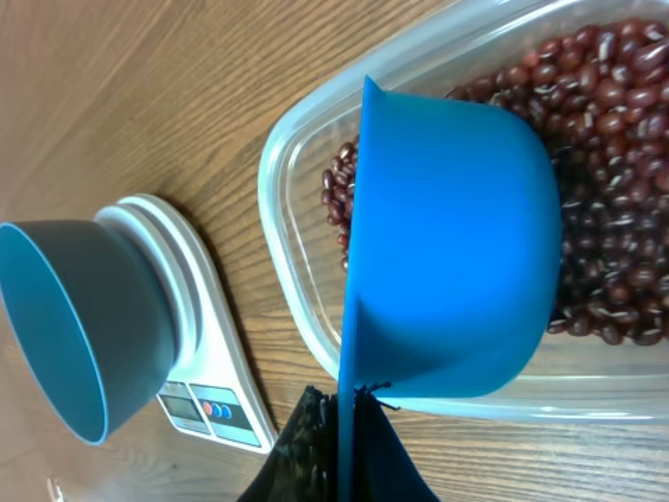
Q: Compared to point (399,449), how much farther from the lens is point (297,57)?
A: about 6.9 in
Q: need distance point (172,52) to point (325,127)
A: about 8.1 in
Q: Is point (535,48) located more distant from the camera compared to point (135,393)? Return a boolean.
A: false
Q: What is the depth value of point (266,221)?
A: about 7.1 in
Q: Is the gap between the camera and point (172,52) smaller than 8 in? Return a boolean.
A: false
